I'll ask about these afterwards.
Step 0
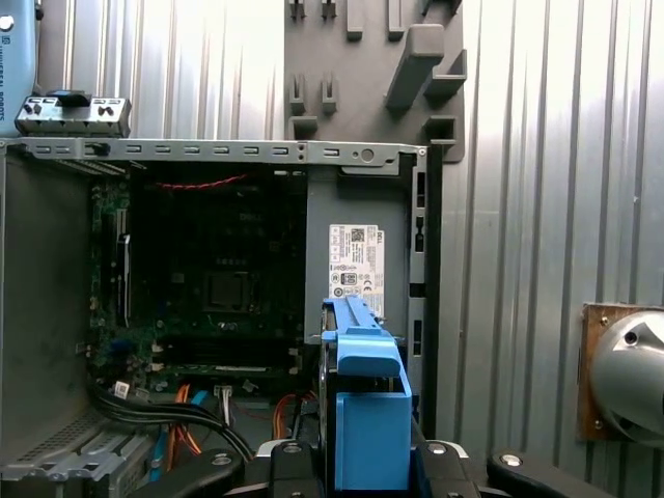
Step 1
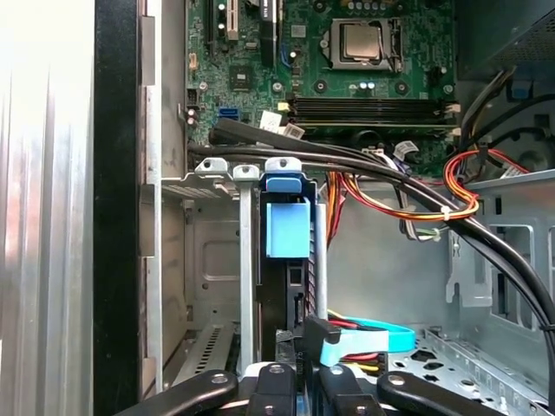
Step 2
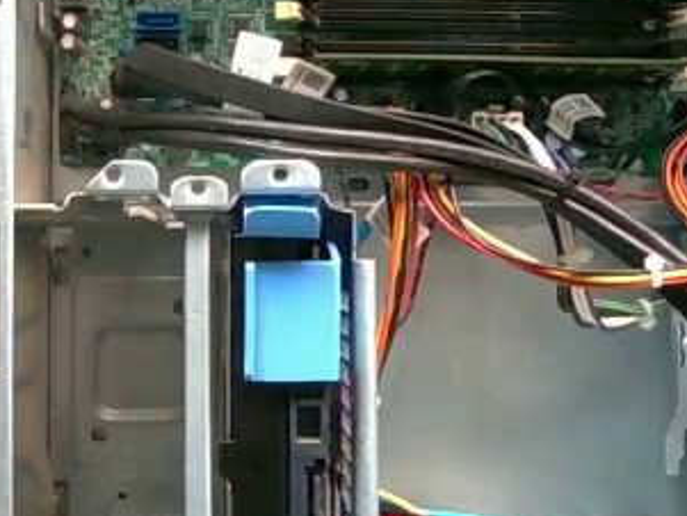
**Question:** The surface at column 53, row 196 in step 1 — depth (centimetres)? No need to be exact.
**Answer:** About 31 centimeters

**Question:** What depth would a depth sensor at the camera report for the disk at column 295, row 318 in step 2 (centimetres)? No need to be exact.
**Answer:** About 20 centimeters

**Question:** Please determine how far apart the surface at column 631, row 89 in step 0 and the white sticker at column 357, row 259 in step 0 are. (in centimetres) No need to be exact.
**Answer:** About 42 centimeters

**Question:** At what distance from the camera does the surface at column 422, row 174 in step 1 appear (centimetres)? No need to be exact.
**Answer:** About 31 centimeters

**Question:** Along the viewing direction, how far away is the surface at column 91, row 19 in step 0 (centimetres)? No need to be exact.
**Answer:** About 48 centimeters

